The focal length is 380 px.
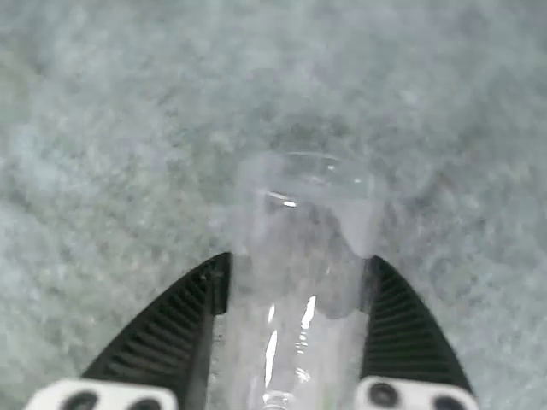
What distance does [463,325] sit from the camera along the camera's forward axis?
0.157 meters

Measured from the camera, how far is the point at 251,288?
14.0 cm

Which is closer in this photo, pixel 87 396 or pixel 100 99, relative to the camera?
pixel 87 396

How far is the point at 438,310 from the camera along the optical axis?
6.08 inches

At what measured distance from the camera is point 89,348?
16.4cm

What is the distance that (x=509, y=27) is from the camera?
0.112 m

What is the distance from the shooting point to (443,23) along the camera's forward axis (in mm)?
112

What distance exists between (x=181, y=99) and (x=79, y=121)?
3.5 centimetres

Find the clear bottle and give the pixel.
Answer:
(299, 214)

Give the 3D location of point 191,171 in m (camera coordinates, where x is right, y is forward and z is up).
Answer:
(-0.030, 0.131, 0.012)

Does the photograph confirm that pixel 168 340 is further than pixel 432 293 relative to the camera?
No

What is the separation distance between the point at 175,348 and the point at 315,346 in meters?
0.074

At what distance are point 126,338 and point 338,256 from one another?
0.072m

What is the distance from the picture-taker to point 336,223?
0.424ft

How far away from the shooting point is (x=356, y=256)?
134 millimetres

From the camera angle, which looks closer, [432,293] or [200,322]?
[200,322]

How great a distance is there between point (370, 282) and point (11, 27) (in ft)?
0.443

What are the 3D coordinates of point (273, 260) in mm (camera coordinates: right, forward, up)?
(-2, 135, -19)
